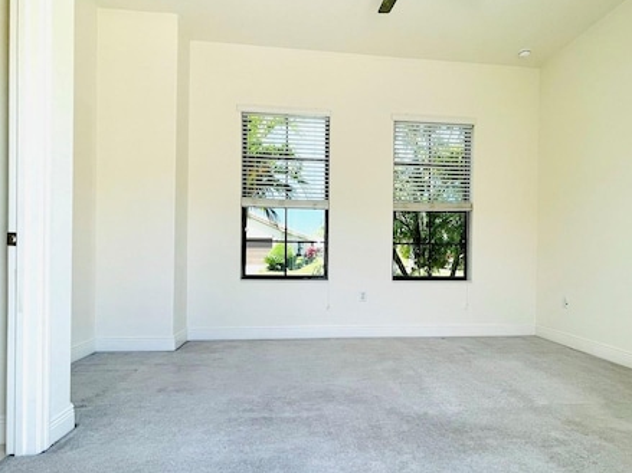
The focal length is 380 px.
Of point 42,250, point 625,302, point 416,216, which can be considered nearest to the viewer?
point 42,250

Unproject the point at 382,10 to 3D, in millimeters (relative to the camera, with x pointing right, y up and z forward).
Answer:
(525, 1723, 2992)

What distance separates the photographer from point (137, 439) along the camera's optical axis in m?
1.84

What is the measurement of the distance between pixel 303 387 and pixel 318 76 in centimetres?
326

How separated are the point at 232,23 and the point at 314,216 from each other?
201 centimetres

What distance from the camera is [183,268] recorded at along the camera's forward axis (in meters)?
3.98

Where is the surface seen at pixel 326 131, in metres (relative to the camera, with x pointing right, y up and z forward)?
(0.14, 1.15, 4.30)

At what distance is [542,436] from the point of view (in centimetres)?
176

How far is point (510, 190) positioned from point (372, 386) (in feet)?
10.0

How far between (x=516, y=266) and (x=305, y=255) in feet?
8.13

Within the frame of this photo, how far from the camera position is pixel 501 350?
11.6 ft

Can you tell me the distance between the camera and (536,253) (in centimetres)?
432

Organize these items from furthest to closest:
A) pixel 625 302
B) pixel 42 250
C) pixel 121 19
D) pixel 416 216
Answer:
pixel 416 216
pixel 121 19
pixel 625 302
pixel 42 250

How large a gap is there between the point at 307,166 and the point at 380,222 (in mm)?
1025

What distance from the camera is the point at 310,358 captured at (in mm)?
3280

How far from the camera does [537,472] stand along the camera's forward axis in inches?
57.1

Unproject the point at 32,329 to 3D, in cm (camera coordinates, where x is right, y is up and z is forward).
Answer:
(-122, -41, 174)

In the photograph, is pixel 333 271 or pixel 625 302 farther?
pixel 333 271

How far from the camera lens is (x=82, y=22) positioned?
3412 millimetres

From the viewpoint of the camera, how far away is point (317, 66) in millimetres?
4267

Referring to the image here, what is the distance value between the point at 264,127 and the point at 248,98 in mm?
323

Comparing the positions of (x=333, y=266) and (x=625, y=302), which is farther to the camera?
(x=333, y=266)

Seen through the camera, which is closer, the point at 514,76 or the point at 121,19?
the point at 121,19
